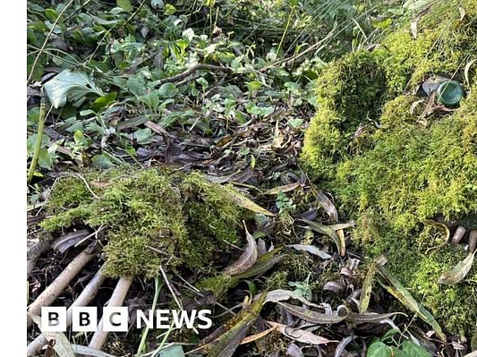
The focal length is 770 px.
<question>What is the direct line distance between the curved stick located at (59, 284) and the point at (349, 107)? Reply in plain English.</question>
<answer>Straight-line distance, the curved stick located at (59, 284) to the point at (349, 107): 52.9 centimetres.</answer>
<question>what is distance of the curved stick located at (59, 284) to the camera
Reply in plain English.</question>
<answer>The estimated depth of the curved stick located at (59, 284) from the camera is 97.5 centimetres.</answer>
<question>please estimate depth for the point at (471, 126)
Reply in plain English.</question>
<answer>From the look of it, the point at (471, 126) is 106.5 centimetres from the camera.</answer>
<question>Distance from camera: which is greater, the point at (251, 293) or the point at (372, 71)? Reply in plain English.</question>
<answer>Of the point at (251, 293) and the point at (372, 71), the camera is farther from the point at (372, 71).</answer>
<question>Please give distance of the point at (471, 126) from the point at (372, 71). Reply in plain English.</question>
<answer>The real-world distance between the point at (471, 126) and the point at (372, 71) is approximately 26.0 centimetres.</answer>
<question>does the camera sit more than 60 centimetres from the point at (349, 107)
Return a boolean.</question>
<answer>true</answer>
